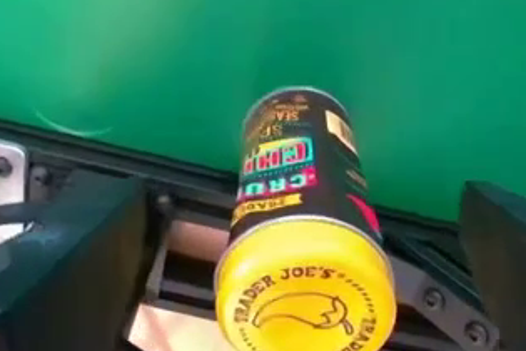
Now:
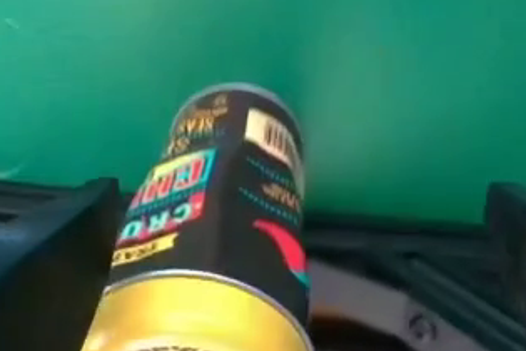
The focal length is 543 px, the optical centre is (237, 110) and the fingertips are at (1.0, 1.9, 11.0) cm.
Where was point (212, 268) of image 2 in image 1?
[334, 217]
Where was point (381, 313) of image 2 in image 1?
[400, 284]
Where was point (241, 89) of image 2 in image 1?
[313, 91]
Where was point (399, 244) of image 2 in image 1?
[411, 233]
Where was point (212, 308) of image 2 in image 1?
[336, 243]
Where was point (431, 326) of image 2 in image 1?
[441, 297]
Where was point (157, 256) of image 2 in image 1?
[288, 208]
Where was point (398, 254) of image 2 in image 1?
[415, 241]
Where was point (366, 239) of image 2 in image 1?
[392, 227]
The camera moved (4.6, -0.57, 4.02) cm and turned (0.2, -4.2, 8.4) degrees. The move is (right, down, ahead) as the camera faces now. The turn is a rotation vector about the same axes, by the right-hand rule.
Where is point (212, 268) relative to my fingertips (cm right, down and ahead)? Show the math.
Same point in image 1: (334, 217)
Lens distortion: small
Corrected for the turn = (334, 217) rotated by (-0.2, 4.2, -8.4) degrees = (391, 202)
Disparity in x = 391 - 212 = 179 px
Pixels from centre = 391 - 237 = 154 px
Depth = (focal length * move right - pixels from centre * move ahead) / disparity = (543 * 4.6 - 154 * 4.02) / 179 = (2497.8 - 619.08) / 179 = 1878.72 / 179 = 10.5 cm
Right of the camera = (x - centre x) * depth / focal length = (212 - 237) * 10.5 / 543 = -0.5 cm
Down from the camera = (y - centre y) * depth / focal length = (268 - 110) * 10.5 / 543 = 3.1 cm
Offset = (right, down, depth) - fingertips = (-0.5, 3.1, 10.5) - (1.0, 1.9, 11.0) = (-1.5, 1.2, -0.5) cm
Is that point where the fingertips would close? yes
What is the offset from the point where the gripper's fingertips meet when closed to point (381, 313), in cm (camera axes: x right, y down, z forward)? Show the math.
Same point in image 1: (400, 284)
Lens distortion: small
Corrected for the turn = (400, 284) rotated by (-0.2, 4.2, -8.4) degrees = (469, 261)
Disparity in x = 469 - 381 = 88 px
Pixels from centre = 469 - 237 = 232 px
Depth = (focal length * move right - pixels from centre * move ahead) / disparity = (543 * 4.6 - 232 * 4.02) / 88 = (2497.8 - 932.64) / 88 = 1565.16 / 88 = 17.8 cm
Right of the camera = (x - centre x) * depth / focal length = (381 - 237) * 17.8 / 543 = 4.7 cm
Down from the camera = (y - centre y) * depth / focal length = (313 - 110) * 17.8 / 543 = 6.7 cm
Offset = (right, down, depth) - fingertips = (4.7, 6.7, 17.8) - (1.0, 1.9, 11.0) = (3.7, 4.8, 6.8) cm
Is that point where the fingertips would close? no
